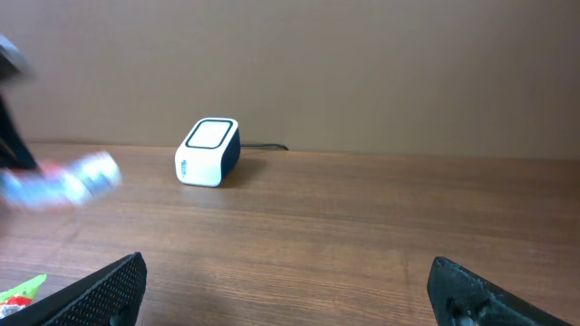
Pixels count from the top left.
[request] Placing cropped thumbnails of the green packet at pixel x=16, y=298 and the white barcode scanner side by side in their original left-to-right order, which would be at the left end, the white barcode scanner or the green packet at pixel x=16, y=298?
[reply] the green packet
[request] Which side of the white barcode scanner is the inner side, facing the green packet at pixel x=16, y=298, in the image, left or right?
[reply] left
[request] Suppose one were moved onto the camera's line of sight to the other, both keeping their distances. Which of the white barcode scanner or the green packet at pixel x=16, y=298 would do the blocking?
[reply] the green packet
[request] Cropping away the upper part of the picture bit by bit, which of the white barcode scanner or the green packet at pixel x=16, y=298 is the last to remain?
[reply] the green packet
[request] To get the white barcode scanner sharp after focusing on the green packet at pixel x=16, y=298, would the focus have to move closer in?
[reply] no
